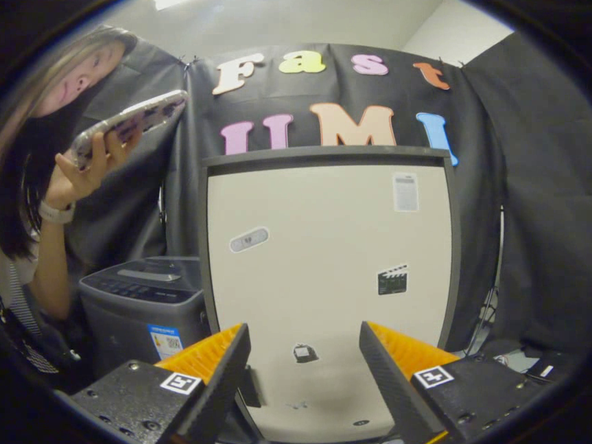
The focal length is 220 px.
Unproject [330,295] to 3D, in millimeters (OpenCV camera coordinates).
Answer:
(46, 111, 281)

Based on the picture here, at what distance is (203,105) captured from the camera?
835 mm

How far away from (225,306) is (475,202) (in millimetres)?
966

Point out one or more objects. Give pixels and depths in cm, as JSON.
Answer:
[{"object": "grey washing machine", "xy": [147, 308], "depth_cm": 28.9}, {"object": "cream upright panel", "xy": [329, 253], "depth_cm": 28.4}]

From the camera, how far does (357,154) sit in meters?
0.275

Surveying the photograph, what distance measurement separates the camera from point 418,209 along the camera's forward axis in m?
0.271

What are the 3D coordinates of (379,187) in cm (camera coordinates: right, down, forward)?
(10.7, -5.4, 27.7)

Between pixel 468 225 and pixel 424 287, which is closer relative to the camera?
pixel 424 287

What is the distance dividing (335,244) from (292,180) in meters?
0.110

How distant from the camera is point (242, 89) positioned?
0.810 m

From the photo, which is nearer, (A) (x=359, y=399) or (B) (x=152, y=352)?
(A) (x=359, y=399)

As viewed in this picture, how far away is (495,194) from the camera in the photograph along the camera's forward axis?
0.708m

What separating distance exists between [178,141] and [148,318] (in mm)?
811

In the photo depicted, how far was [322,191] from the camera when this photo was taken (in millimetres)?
285

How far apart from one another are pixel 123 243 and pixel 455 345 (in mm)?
1514

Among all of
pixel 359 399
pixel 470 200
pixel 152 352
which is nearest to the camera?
pixel 359 399

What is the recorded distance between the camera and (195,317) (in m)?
0.324

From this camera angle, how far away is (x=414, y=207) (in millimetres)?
272
